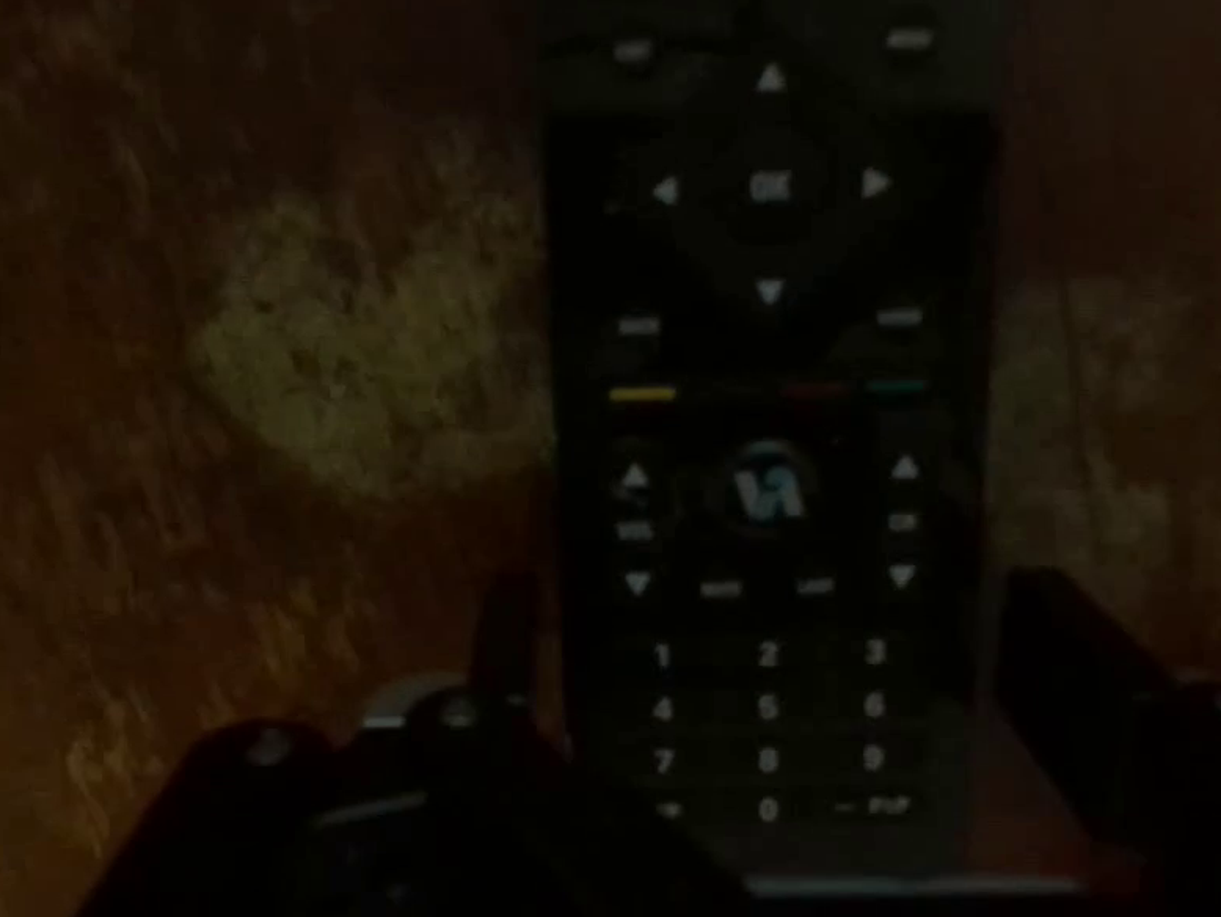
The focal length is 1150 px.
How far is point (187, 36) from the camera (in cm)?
16.0
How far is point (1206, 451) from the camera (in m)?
0.171
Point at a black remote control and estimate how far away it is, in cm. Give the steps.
Location: (774, 43)
Edge pixels: (556, 396), (984, 396)
Span in the image = 984 - 556 = 428 px
Physical span ≈ 5.4 cm
Distance = focal length * physical span / span in the image = 1150 * 5.4 / 428 = 14.5 cm
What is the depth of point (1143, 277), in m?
0.165
